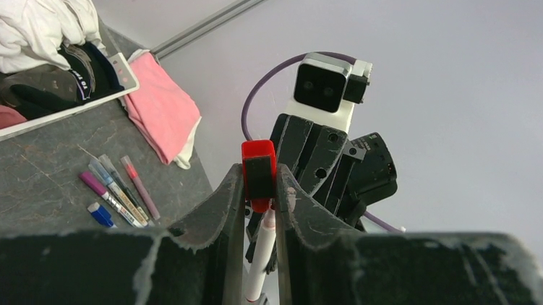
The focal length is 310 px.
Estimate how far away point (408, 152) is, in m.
0.76
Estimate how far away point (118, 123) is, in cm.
55.7
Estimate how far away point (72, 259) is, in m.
0.03
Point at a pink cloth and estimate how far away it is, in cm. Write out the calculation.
Position in the image: (163, 109)
Opposite edges: (134, 72), (186, 143)
Size in pixels = √((186 - 134)² + (143 - 72)²) = 88 px
Real size ≈ 18.6 cm
Distance from the camera = focal length · real size / size in pixels = 310 · 18.6 / 88 = 65.5 cm
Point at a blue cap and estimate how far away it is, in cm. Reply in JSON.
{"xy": [96, 209], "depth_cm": 40.6}
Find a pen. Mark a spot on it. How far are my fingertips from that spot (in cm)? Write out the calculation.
Where the fingertips would meet: at (260, 171), depth ≈ 14.9 cm
Pen: at (132, 174), depth ≈ 51.5 cm
Ahead = object depth - fingertip depth = 51.5 - 14.9 = 36.6 cm
Right of the fingertips ≈ -21.6 cm
Down from the fingertips ≈ 5.1 cm
Distance = √(ahead² + right² + down²) = √(36.6² + (-21.6)² + 5.1²) = 42.8 cm
